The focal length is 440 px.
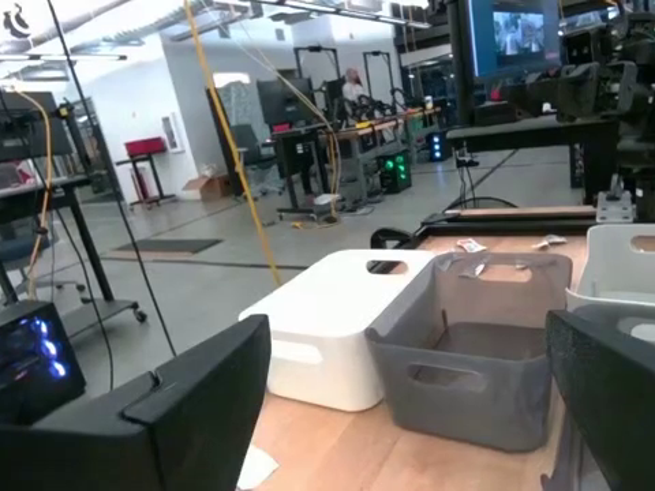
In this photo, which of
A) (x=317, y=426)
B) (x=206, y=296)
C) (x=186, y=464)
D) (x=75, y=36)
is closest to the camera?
(x=186, y=464)

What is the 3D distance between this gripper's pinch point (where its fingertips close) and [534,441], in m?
0.255

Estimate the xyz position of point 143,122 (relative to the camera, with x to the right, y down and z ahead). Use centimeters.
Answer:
(-236.8, -160.3, 593.8)

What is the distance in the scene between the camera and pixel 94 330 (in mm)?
2707

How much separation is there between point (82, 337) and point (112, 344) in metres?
0.309

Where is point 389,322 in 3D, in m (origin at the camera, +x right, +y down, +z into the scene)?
(0.055, 0.067, 0.383)

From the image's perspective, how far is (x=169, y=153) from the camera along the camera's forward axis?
19.687 ft

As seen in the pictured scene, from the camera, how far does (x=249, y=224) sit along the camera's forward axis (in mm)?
4649

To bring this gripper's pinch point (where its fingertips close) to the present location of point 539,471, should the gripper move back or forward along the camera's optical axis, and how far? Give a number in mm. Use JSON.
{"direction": "forward", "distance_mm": 171}

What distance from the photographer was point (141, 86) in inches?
229.28

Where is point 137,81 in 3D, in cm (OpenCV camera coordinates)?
(-240.3, -208.8, 581.2)

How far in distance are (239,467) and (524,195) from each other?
393.4cm

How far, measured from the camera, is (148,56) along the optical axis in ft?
18.753

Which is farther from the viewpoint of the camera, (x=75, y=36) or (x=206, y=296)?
(x=75, y=36)

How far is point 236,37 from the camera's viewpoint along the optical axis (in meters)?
5.633

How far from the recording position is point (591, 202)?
0.881 meters

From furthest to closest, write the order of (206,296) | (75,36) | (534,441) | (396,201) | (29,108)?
(75,36) → (396,201) → (206,296) → (29,108) → (534,441)

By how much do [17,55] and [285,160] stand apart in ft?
10.328

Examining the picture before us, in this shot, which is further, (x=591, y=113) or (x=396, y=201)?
(x=396, y=201)

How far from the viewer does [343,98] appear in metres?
4.626

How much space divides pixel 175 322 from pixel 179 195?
387.4 cm

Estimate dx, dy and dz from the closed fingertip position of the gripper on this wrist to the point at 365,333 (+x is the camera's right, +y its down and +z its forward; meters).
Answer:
(0.011, 0.049, 0.237)

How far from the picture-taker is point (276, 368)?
40.1 cm

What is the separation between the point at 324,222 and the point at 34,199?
7.788 feet

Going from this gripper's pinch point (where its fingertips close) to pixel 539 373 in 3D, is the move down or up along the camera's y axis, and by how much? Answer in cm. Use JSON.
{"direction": "down", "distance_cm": 6.4}

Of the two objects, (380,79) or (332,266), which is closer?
(332,266)

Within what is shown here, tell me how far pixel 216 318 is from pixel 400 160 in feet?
9.815
